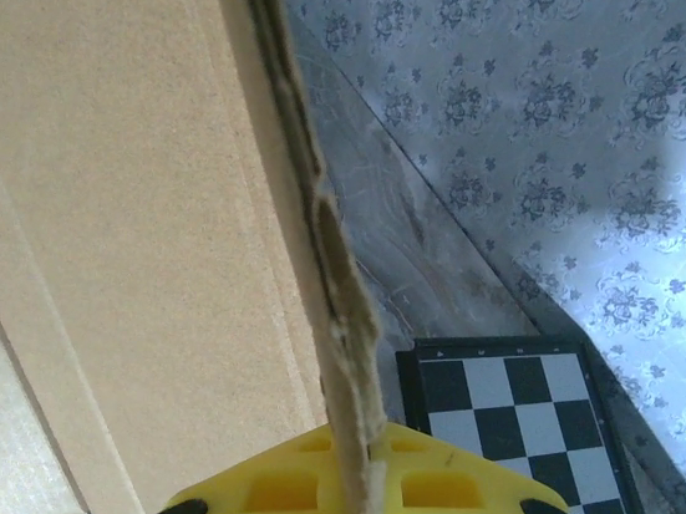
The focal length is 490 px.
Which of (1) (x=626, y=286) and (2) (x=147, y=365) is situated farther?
(1) (x=626, y=286)

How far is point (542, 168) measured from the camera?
41.2cm

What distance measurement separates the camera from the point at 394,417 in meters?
0.394

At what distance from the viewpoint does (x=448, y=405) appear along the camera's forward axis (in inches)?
14.75

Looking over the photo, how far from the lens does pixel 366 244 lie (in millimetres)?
468

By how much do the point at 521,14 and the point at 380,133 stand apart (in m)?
0.200

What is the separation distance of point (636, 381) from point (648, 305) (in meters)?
0.081

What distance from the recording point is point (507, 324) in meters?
0.475

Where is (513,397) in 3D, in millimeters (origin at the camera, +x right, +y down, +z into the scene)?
(141, 116, 394)

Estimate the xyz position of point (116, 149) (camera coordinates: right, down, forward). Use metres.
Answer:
(-0.058, -0.027, 0.126)

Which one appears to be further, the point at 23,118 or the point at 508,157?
the point at 508,157

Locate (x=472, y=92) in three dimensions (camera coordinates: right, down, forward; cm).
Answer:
(11.7, -14.9, 43.7)

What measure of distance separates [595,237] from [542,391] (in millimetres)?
138

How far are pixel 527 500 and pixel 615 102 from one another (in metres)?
0.360

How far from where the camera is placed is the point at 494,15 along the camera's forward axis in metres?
0.389

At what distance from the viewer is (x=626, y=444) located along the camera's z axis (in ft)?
1.497

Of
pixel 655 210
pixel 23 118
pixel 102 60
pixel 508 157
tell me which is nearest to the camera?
pixel 102 60

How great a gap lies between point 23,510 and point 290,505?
0.753 feet

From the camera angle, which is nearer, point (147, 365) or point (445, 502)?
point (445, 502)

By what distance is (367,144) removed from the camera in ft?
1.727

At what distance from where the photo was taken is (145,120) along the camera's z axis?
117mm

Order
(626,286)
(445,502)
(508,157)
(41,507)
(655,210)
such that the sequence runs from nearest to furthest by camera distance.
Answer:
(445,502), (41,507), (655,210), (626,286), (508,157)

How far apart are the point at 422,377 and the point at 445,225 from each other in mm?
187
